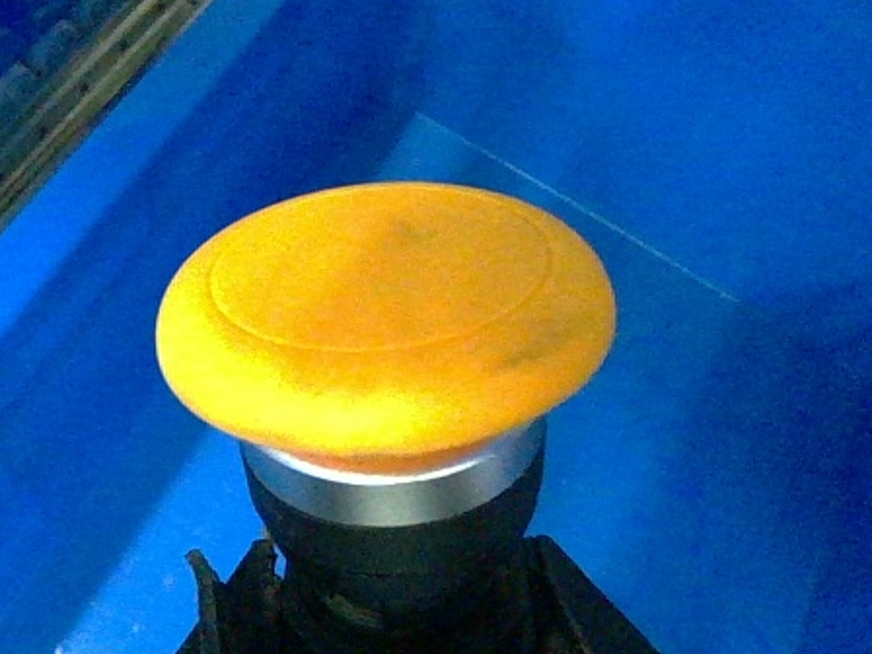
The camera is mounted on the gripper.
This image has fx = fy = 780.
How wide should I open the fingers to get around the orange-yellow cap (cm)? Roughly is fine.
4

